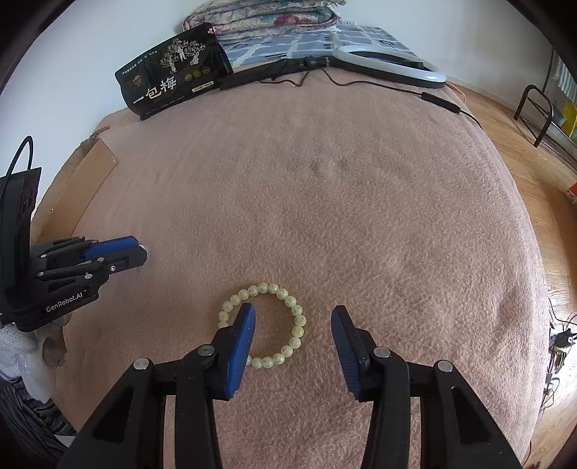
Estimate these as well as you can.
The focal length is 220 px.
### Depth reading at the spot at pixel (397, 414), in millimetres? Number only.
44

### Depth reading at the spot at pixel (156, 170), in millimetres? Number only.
240

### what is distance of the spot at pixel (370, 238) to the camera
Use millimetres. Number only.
159

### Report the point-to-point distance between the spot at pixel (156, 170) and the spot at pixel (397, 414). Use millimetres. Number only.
321

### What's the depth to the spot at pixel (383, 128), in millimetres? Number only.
212

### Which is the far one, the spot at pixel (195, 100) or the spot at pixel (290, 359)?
spot at pixel (195, 100)

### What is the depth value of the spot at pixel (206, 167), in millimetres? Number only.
221

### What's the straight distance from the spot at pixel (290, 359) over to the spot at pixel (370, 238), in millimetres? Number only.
103

